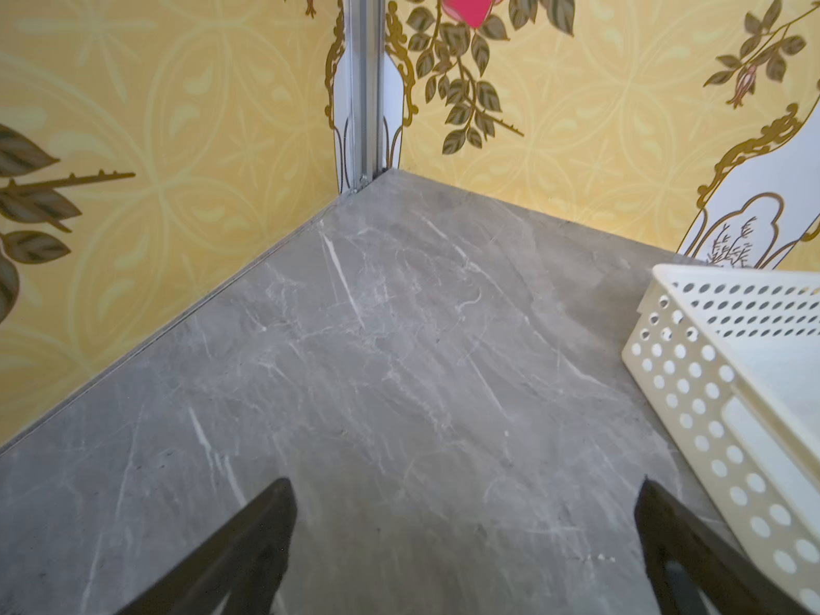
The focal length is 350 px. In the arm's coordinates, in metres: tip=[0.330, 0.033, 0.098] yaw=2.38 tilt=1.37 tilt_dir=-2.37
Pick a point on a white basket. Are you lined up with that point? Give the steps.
White basket: pixel (794, 372)
Where the gripper would land if it went straight down: (424, 606)
Gap right in the image ~ 0.322 m
Gap up in the image ~ 0.163 m
Image right, in the arm's axes = (cos(yaw), sin(yaw)) = (cos(2.38), sin(2.38)) = (-0.724, 0.690)
Image up, in the arm's axes = (-sin(yaw), cos(yaw)) = (-0.690, -0.724)
Move = gap right * image right + gap up * image up = 0.322 * (-0.724, 0.690) + 0.163 * (-0.690, -0.724) = (-0.346, 0.104) m
Target = tip + move = (0.330, 0.033) + (-0.346, 0.104) = (-0.016, 0.137) m
Distance to move = sqrt((-0.346)**2 + 0.104**2) = 0.361 m
Lined up (within 0.02 m)? 0.361 >= 0.02, so no
